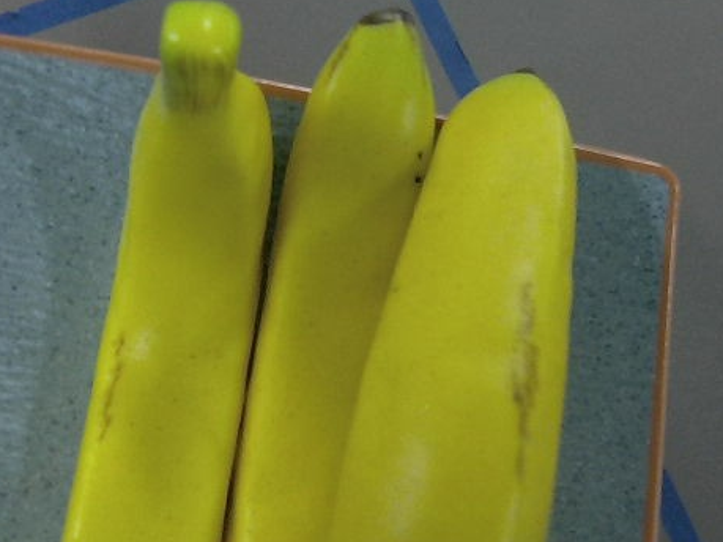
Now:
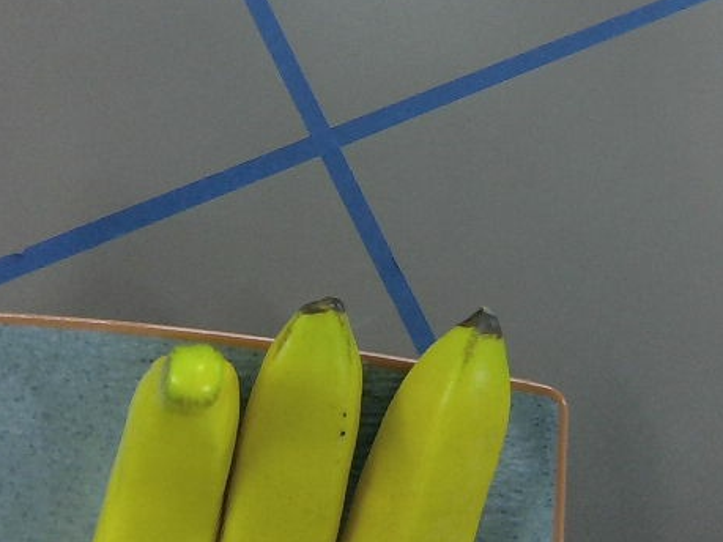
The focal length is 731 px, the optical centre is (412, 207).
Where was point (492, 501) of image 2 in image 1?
[581, 303]
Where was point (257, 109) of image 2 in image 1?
out of view
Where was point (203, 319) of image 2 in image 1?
hidden
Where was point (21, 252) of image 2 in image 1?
[15, 13]
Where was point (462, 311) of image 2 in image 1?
hidden
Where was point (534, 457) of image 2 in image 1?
[636, 249]
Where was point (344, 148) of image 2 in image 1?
out of view
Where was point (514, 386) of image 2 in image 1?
[614, 165]
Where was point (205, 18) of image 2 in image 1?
out of view
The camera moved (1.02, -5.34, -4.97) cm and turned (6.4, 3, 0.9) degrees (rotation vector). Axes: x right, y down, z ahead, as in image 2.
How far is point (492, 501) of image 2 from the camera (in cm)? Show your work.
Match in image 1: (581, 303)
Lens distortion: small
Without the rotation = (581, 303) rotated by (-6.4, -3, -0.9) degrees = (546, 384)
Parallax in y = 384 - 501 = -117 px
Pixels from centre = 384 - 207 = 177 px
Depth = (focal length × move down - pixels from centre × move ahead) / parallax = (731 × (-5.34) - 177 × (-4.97)) / (-117) = (-3903.54 - (-879.69)) / (-117) = -3023.85 / (-117) = 25.8 cm
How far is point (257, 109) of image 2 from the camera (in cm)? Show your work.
Match in image 1: out of view, so can't triangulate
Depth ≈ 33.1 cm
